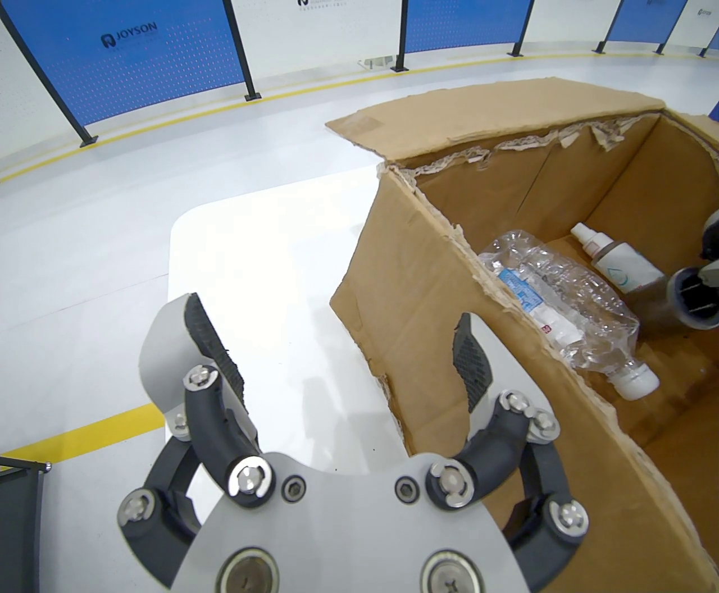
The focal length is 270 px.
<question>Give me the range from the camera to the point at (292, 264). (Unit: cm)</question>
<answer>33.5</answer>
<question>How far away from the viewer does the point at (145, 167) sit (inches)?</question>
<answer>65.6</answer>
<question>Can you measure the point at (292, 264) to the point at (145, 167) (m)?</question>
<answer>2.004</answer>
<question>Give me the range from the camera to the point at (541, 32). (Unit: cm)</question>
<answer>257.5</answer>
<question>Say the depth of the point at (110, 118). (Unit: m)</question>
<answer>1.920</answer>
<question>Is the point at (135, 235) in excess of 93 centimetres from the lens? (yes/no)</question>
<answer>yes</answer>
